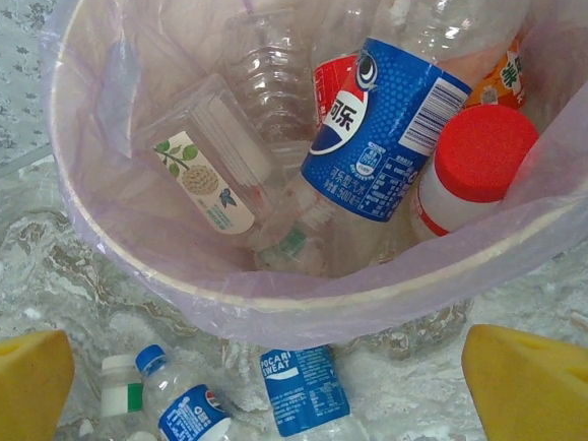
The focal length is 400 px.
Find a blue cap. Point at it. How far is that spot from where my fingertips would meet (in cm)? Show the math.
Where the fingertips would meet: pixel (268, 347), depth ≈ 9.3 cm
Blue cap: pixel (151, 359), depth ≈ 41.7 cm
Forward = object depth − fingertip depth = 41.7 − 9.3 = 32.4 cm
Right of the fingertips ≈ -12.0 cm
Down from the fingertips ≈ 13.5 cm
Straight-line distance = √(forward² + right² + down²) = √(32.4² + (-12.0)² + 13.5²) = 37.1 cm
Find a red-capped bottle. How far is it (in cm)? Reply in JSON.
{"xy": [345, 28], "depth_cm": 26.2}
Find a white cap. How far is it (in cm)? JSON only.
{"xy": [122, 360], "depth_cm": 43.2}
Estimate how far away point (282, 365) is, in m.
0.346
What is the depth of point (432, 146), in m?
0.188
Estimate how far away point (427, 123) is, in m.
0.182
